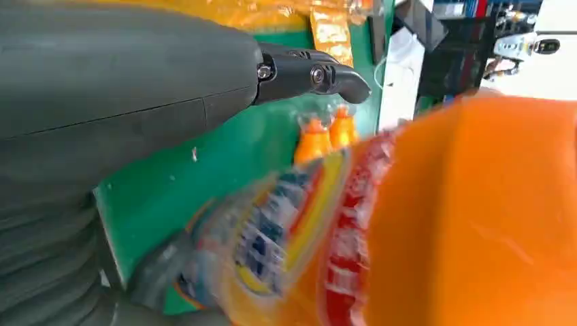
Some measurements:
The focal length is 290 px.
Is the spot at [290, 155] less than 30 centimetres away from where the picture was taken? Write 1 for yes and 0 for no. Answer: 0
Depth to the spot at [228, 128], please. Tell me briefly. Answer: 37.1 centimetres or so.
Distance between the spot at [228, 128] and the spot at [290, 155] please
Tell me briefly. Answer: Around 15.9 centimetres, point to point.
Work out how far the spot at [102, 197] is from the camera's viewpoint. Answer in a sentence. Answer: It's roughly 26.3 centimetres from the lens.
